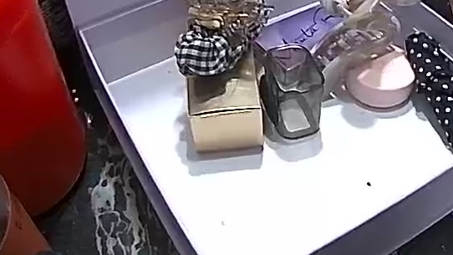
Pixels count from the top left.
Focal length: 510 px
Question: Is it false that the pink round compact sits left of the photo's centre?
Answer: yes

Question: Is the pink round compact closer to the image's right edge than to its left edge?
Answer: yes

